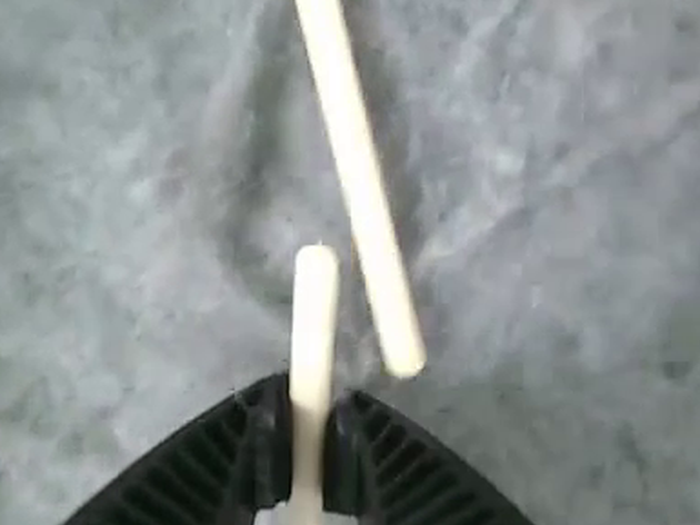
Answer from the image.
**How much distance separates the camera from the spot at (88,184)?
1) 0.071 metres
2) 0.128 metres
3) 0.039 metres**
2

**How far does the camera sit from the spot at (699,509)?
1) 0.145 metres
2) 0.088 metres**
1

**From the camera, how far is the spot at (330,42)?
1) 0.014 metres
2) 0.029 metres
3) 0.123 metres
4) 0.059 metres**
3

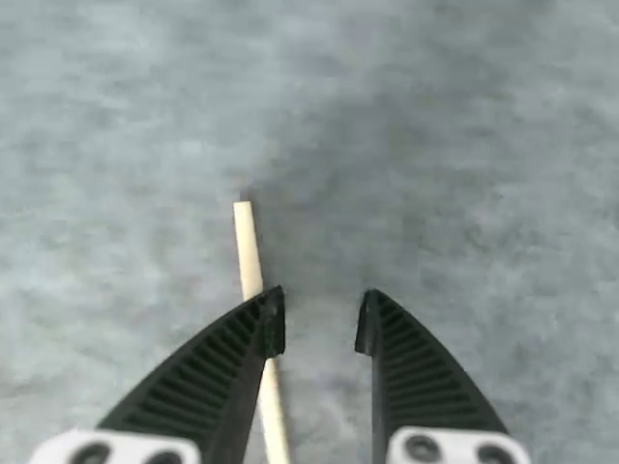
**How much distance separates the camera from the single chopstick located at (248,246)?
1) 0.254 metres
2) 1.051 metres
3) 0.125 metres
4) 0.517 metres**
3

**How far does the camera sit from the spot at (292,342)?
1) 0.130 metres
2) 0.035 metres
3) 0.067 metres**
1

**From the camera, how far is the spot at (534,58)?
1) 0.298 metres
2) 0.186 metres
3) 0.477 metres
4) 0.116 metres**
4

